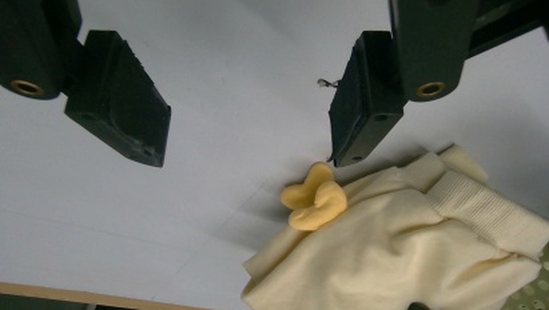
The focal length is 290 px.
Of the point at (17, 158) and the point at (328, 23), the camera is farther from the point at (17, 158).
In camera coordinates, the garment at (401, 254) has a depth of 19 centimeters.
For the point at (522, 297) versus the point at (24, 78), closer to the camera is the point at (24, 78).
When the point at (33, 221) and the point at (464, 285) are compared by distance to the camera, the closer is the point at (464, 285).
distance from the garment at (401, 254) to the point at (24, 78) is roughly 21 centimeters
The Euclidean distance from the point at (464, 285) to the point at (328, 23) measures 19 centimeters.
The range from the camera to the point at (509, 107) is 20 centimeters.
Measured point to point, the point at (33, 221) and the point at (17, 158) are 8 centimeters apart.
